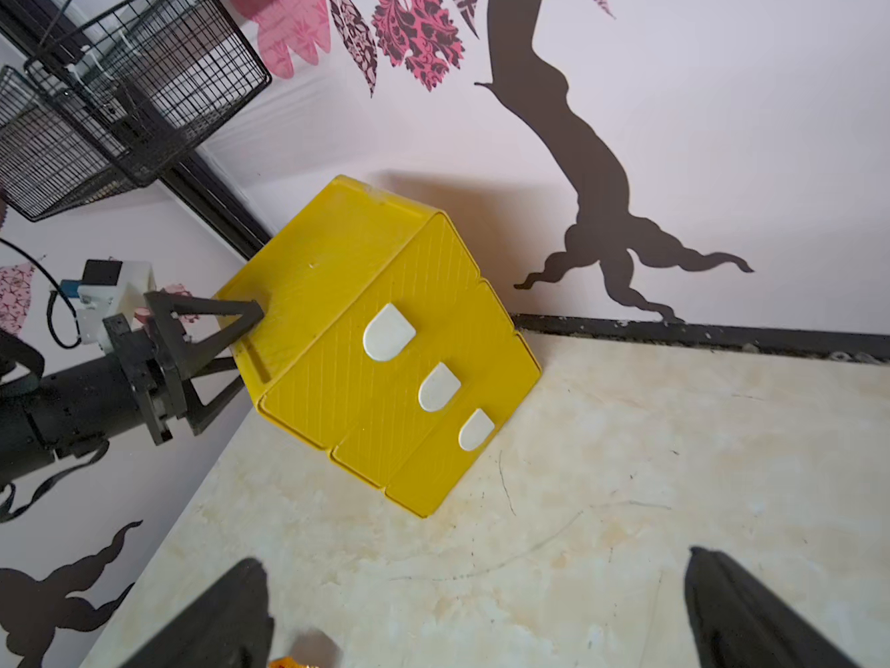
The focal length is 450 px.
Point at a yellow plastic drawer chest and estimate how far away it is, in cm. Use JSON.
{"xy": [386, 362], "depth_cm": 35.1}
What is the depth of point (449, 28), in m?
0.357
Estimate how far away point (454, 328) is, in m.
0.382
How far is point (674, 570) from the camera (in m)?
0.331
